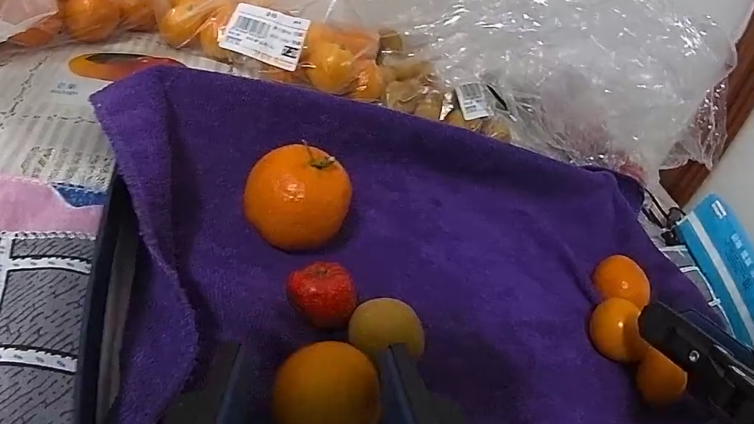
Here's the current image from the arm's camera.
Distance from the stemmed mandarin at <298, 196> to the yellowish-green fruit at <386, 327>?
5.7 centimetres.
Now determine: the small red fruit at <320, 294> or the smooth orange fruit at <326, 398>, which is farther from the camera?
The small red fruit.
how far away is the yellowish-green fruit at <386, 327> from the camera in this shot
14.9 centimetres.
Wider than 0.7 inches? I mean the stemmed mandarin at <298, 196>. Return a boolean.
True
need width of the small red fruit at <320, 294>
2.1 centimetres.
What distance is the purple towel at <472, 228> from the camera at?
24.3 centimetres.
